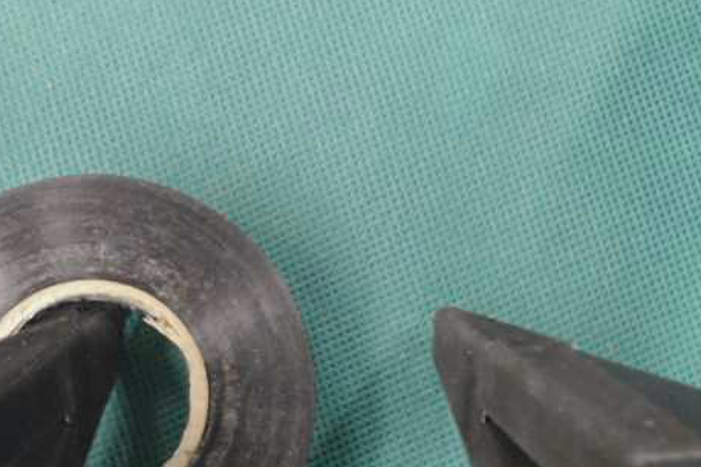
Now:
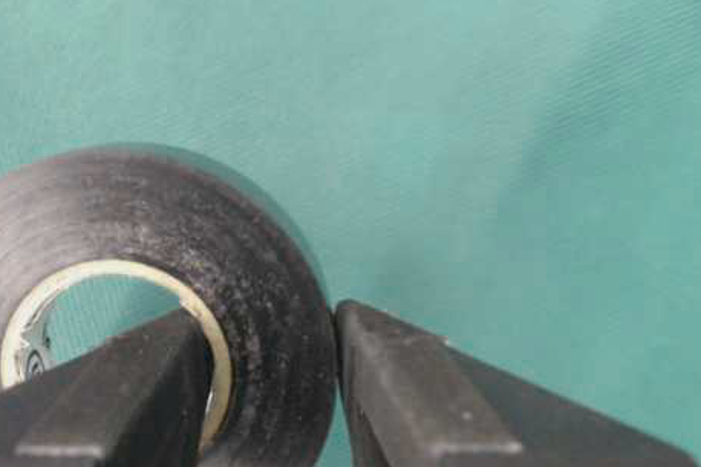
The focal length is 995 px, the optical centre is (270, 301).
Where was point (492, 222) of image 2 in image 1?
[559, 169]
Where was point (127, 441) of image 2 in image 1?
on the gripper
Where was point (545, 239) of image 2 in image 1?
[625, 189]
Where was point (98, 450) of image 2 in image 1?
on the gripper
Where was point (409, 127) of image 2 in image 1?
[457, 52]
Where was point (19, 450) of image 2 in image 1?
on the gripper
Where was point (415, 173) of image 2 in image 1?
[464, 109]
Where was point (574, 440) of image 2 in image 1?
on the gripper
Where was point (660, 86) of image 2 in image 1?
out of view
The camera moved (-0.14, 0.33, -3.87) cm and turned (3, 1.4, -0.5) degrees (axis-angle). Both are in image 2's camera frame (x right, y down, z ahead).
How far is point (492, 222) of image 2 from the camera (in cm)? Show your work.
In image 1: (559, 169)
Lens distortion: small
Without the rotation = (559, 169) rotated by (-3, -1.4, 0.5) degrees = (532, 225)
Disparity in x = 532 - 492 = 40 px
Pixels from centre = 532 - 270 = 262 px
Depth = (focal length * move right - pixels from centre * move ahead) / disparity = (995 * (-0.14) - 262 * (-3.87)) / 40 = (-139.3 - (-1013.94)) / 40 = 874.64 / 40 = 21.9 cm
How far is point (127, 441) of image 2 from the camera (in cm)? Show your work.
In image 1: it moves with the camera, so can't triangulate
Depth ~ 10.1 cm
